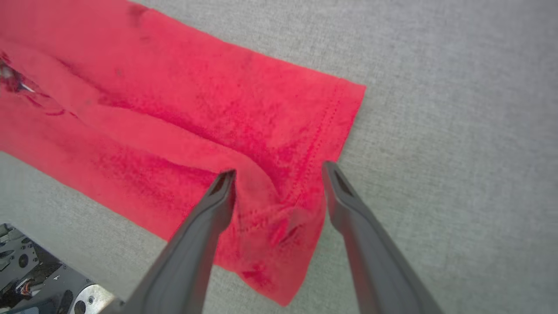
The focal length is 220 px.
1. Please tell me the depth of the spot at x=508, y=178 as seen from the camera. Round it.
12cm
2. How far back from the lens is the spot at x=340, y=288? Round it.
12cm
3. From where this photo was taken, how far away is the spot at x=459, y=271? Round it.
12cm
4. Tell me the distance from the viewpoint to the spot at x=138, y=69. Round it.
15cm
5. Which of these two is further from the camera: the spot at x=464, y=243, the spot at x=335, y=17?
the spot at x=335, y=17
